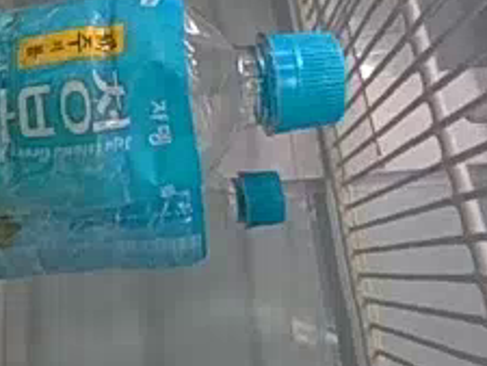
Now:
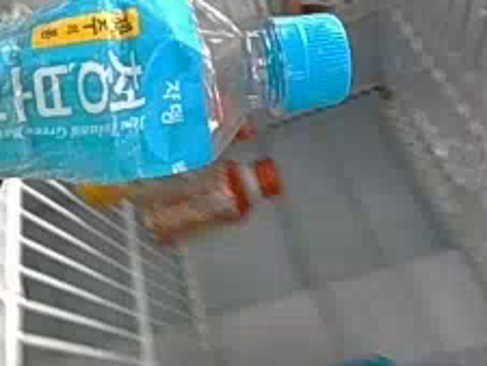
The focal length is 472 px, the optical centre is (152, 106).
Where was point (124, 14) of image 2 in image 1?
moved
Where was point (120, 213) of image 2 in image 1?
out of view
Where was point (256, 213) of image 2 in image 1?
hidden
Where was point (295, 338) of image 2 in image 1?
hidden
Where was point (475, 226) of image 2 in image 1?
hidden
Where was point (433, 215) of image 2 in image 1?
hidden
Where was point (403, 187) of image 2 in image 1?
[272, 16]
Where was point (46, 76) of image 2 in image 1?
moved
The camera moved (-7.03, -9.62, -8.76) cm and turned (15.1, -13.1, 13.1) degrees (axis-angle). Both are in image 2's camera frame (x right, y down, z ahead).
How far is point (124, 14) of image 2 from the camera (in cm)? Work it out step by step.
In image 1: it moved, so can't triangulate
Depth by eye ≈ 11.0 cm
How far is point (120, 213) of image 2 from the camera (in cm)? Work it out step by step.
In image 1: out of view, so can't triangulate
Depth by eye ≈ 40.9 cm
